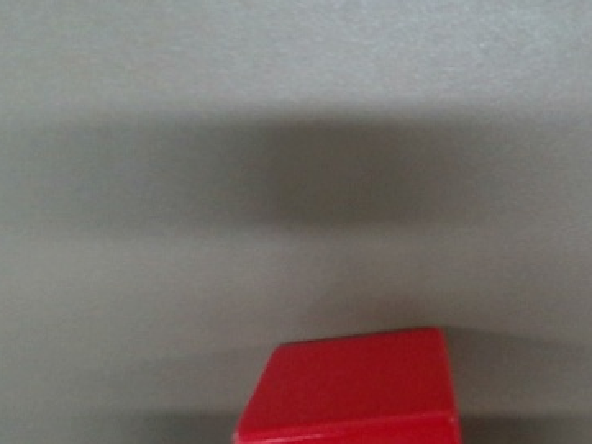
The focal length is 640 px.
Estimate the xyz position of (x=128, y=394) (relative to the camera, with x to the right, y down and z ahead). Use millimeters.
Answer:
(-48, 51, 192)

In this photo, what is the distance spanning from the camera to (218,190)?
0.572 feet

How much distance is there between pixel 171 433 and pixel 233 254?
60mm

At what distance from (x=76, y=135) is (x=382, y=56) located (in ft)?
0.269

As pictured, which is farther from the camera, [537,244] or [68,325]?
[68,325]

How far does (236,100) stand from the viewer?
169 mm

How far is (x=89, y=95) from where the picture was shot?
17.4 centimetres

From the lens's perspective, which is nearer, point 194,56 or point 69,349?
point 194,56

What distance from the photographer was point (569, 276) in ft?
0.543

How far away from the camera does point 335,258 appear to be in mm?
174

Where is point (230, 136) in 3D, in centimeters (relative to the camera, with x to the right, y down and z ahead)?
(-1.6, -2.2, 17.1)

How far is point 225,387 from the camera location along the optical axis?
18.7cm

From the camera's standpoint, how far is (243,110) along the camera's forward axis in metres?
0.169

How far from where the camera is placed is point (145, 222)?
7.06 inches

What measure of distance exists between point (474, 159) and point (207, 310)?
0.277ft

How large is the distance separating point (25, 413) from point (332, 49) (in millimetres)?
139

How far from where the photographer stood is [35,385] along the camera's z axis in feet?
0.640

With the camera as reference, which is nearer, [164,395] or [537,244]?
[537,244]

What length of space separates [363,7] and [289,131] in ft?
0.118

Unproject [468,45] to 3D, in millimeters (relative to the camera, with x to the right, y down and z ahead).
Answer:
(43, -44, 157)

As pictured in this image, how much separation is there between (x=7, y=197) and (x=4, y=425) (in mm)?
70
